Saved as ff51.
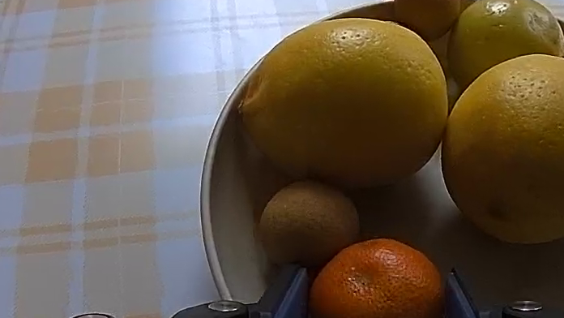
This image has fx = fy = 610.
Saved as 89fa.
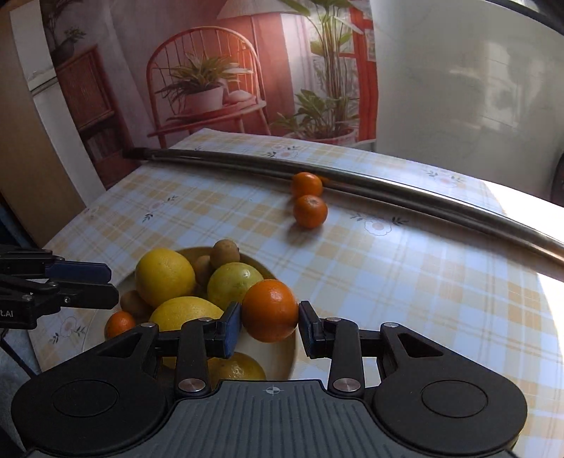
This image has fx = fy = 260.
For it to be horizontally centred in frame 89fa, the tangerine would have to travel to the right.
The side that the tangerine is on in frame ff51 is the right.
